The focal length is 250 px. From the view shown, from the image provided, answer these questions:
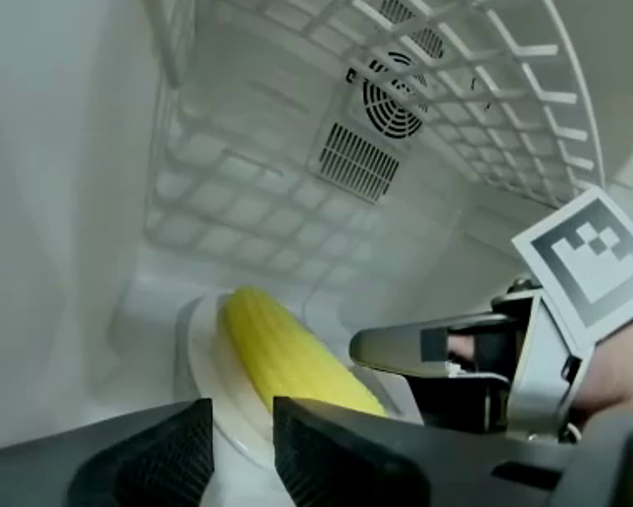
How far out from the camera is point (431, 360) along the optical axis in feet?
0.472

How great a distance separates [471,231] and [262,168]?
0.896 ft

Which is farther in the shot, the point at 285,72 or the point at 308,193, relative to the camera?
the point at 308,193

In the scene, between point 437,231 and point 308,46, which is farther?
point 437,231

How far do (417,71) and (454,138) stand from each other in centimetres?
10.9

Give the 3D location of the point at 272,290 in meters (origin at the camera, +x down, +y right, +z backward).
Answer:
(0.039, -0.047, -0.267)

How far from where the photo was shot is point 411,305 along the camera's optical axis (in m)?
0.363

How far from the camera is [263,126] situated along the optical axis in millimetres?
201

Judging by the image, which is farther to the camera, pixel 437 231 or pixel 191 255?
pixel 437 231

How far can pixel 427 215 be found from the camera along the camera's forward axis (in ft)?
1.044

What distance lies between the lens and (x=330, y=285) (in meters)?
0.300

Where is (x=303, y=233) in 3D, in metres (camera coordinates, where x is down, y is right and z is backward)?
(-0.020, -0.012, -0.259)

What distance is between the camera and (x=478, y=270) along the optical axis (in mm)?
304

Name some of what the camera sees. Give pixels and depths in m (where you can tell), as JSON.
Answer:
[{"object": "white plate", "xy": [203, 352], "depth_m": 0.158}, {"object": "corn", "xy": [282, 352]}]

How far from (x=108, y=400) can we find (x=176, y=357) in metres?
0.056

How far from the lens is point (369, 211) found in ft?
0.928

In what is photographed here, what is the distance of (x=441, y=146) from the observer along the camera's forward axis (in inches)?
10.98

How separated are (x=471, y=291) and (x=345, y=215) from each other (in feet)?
0.601
